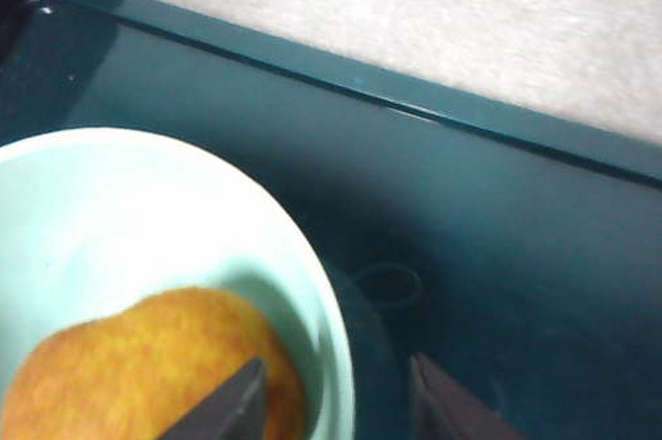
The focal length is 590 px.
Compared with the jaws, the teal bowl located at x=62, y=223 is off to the left.
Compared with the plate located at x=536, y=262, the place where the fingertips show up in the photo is lower.
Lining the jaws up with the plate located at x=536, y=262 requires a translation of 5.5 cm to the right and 0.5 cm up.
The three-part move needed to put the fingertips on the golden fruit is 4.6 cm to the left, 0.7 cm down and 0.4 cm forward.
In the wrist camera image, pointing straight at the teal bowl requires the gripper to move up.
